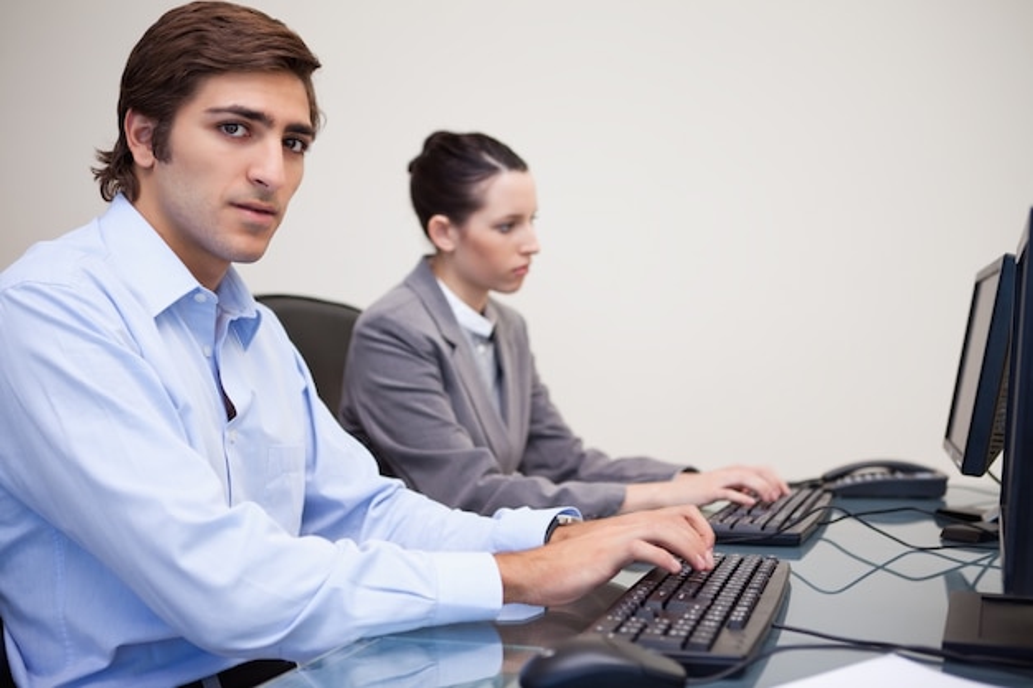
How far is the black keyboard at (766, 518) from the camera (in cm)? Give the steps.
Edge pixels: (711, 527), (833, 498)
Actual size ≈ 18.3 cm
Apparent size = sqrt((833 - 711)^2 + (527 - 498)^2) = 125 px
Focal length ≈ 1030 px
Distance = focal length * actual size / apparent size = 1030 * 18.3 / 125 = 150.8 cm
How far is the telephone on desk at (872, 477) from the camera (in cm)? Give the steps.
Edge pixels: (813, 479), (947, 482)
Actual size ≈ 25.0 cm
Apparent size = sqrt((947 - 813)^2 + (482 - 479)^2) = 134 px
Distance = focal length * actual size / apparent size = 1030 * 25.0 / 134 = 192.2 cm
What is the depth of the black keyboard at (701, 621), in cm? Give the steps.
Edge pixels: (588, 629), (788, 586)
Actual size ≈ 18.6 cm
Apparent size = sqrt((788 - 588)^2 + (629 - 586)^2) = 205 px
Distance = focal length * actual size / apparent size = 1030 * 18.6 / 205 = 93.5 cm
